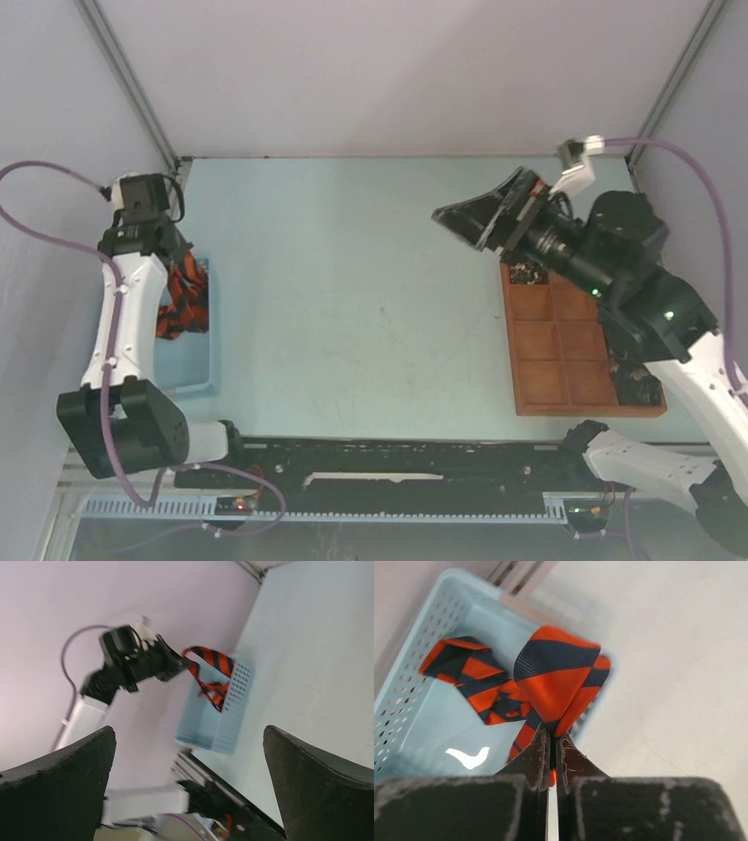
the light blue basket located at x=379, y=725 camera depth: 28 cm
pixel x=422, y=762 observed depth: 35 cm
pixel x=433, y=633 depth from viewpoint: 29 cm
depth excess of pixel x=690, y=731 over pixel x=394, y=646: 5 cm
